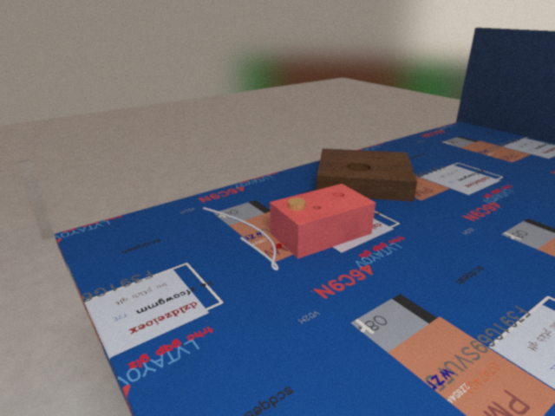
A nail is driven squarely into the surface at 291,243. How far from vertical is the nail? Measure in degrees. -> 90°
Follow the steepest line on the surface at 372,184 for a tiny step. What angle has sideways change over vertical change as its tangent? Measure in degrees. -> 0°
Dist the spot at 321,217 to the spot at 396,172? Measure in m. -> 0.289 meters
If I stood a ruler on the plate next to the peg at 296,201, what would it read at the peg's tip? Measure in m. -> 0.009 meters
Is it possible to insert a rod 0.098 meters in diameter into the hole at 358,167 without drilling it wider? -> Nope
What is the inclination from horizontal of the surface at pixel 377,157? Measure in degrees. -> 0°
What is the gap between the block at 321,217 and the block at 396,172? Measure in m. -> 0.072 meters
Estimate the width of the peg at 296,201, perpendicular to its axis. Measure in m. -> 0.029 meters
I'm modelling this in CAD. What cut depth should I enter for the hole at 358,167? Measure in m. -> 0.008 meters
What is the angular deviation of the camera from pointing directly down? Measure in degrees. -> 63°
